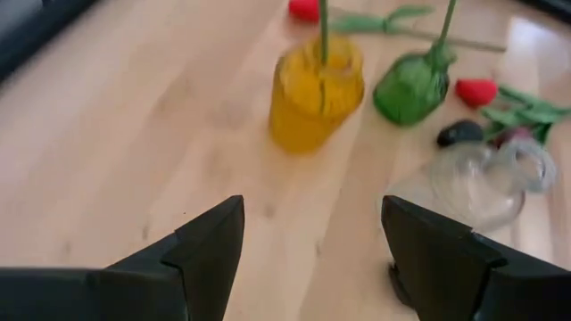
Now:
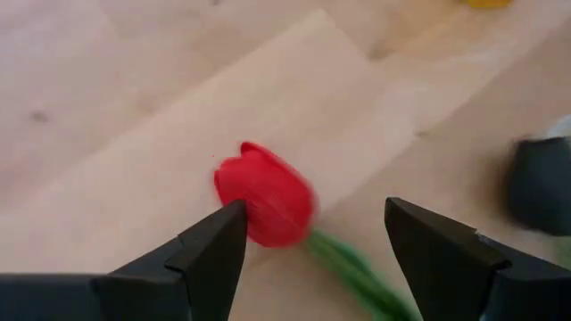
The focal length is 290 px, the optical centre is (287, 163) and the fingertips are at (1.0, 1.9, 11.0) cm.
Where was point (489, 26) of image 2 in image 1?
[318, 166]
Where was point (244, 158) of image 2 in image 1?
out of view
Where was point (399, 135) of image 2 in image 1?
[308, 262]
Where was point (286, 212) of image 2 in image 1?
out of view
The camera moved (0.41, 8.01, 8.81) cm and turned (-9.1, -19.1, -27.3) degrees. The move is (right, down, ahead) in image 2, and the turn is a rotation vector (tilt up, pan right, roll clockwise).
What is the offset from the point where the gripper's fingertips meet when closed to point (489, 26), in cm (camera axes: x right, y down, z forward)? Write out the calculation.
In image 1: (318, 166)
Lens distortion: small
With the camera's turn undone = (318, 166) rotated by (9.1, 19.1, 27.3) degrees = (426, 159)
Disparity in y = 159 − 26 = 133 px
Pixels from centre = 159 − 163 = -4 px
Depth = (focal length × move down − pixels from centre × move ahead) ÷ disparity = (290 × 8.01 − (-4) × 8.81) ÷ 133 = (2322.9 − (-35.24)) ÷ 133 = 2358.14 ÷ 133 = 17.7 cm
Right of the camera ≈ 12.5 cm
Down from the camera ≈ -8.5 cm
From the fingertips = (right, down, depth) − fingertips = (12.5, -8.5, 17.7) − (1.0, 1.9, 11.0) = (11.5, -10.4, 6.7) cm
Would the fingertips close on that exact spot? no
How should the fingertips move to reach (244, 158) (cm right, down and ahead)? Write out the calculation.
In image 1: out of view, so can't triangulate
Estimated depth ≈ 12.5 cm
Right of the camera = (x − centre x) × depth ÷ focal length = (244 − 287) × 12.5 ÷ 290 = -1.9 cm
Down from the camera = (y − centre y) × depth ÷ focal length = (158 − 163) × 12.5 ÷ 290 = -0.2 cm
From the fingertips = (right, down, depth) − fingertips = (-1.9, -0.2, 12.5) − (1.0, 1.9, 11.0) = (-2.9, -2.1, 1.5) cm
Would the fingertips close on that exact spot? no
